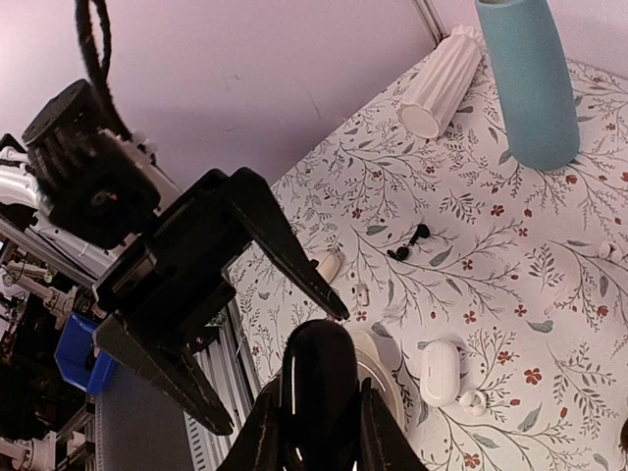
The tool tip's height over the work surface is 0.251 m.
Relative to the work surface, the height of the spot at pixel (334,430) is 0.261 m.
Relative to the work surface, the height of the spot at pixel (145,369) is 0.265 m.
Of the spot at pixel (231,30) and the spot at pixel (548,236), the spot at pixel (231,30) is higher.
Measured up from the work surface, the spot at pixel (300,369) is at 0.270 m.
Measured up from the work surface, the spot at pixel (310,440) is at 0.265 m.
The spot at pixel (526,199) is 0.000 m above the work surface.
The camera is 0.339 m above the work surface.
